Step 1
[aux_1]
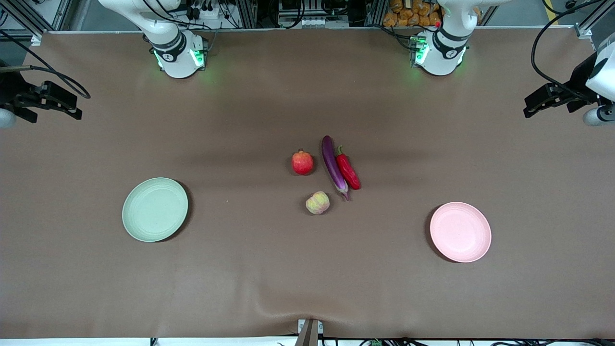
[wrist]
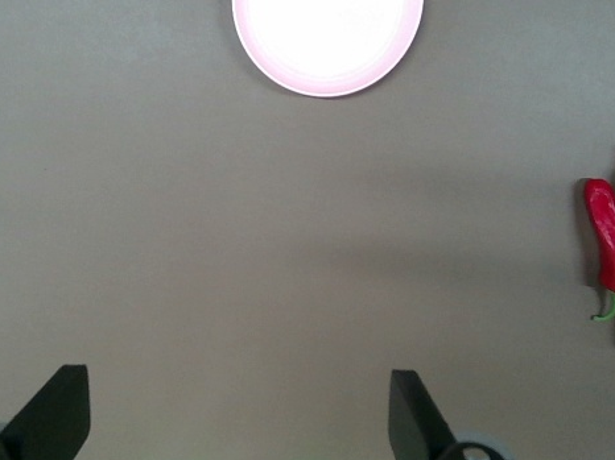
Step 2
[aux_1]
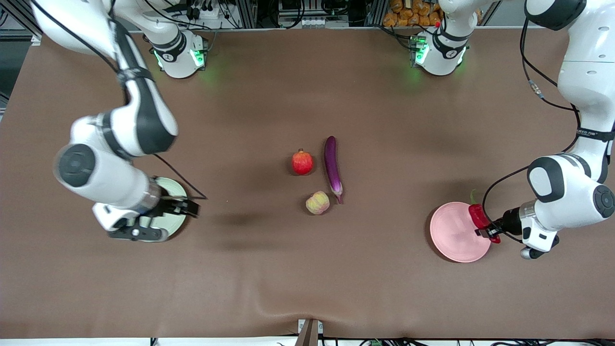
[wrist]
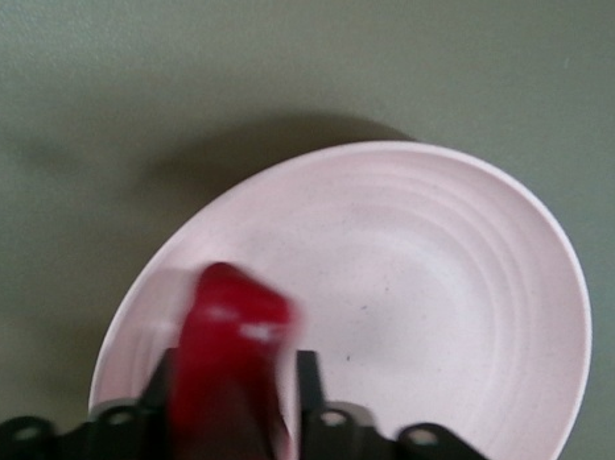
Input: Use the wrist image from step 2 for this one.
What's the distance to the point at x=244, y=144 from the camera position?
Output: ~182 millimeters
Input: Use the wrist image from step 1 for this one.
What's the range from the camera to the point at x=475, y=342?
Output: ~655 millimeters
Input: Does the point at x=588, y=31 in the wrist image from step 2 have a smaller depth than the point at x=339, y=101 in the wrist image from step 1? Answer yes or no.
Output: yes
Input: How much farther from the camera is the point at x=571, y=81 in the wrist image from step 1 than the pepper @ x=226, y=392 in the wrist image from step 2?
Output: 442 millimeters
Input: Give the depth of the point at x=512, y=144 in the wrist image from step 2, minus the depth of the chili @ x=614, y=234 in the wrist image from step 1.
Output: -372 millimeters
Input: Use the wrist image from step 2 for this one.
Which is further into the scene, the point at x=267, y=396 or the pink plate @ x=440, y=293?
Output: the pink plate @ x=440, y=293
